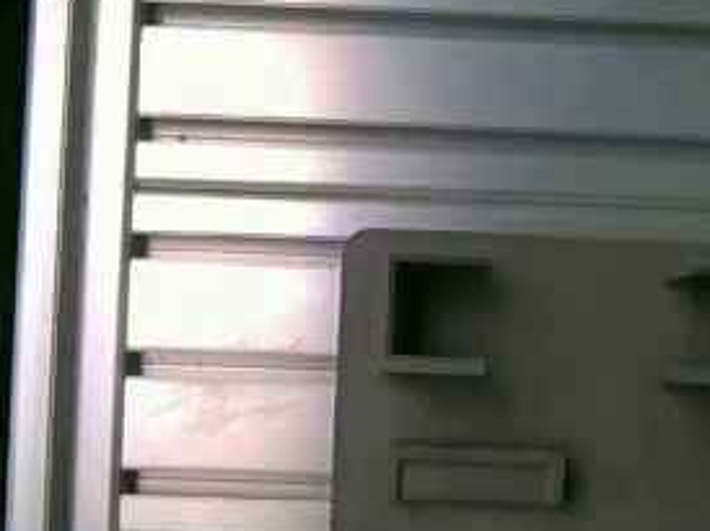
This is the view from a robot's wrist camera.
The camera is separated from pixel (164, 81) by 36 centimeters.
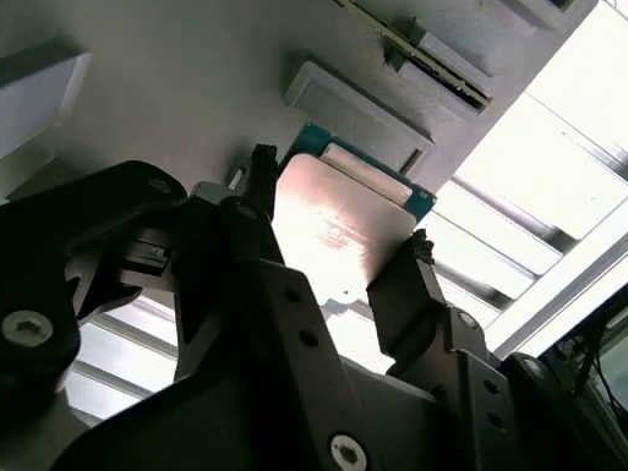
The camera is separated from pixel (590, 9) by 17 centimeters.
